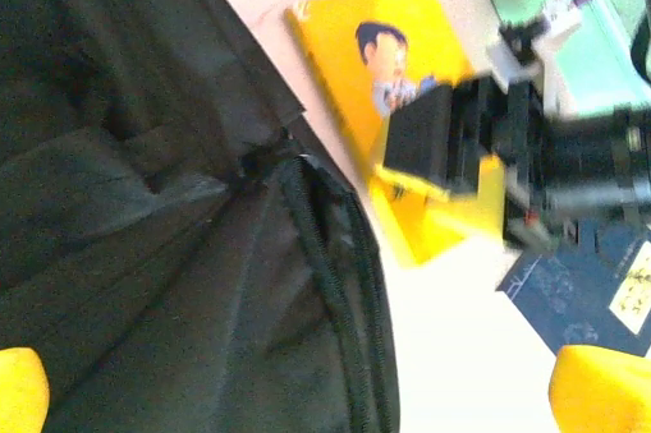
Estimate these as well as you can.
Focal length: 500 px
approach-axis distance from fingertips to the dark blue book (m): 0.277
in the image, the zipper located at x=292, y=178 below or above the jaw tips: above
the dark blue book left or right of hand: right
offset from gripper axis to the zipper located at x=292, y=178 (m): 0.002 left and 0.041 down
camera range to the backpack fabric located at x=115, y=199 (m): 0.214
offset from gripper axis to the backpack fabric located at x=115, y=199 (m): 0.077 left and 0.029 down
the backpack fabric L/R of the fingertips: left
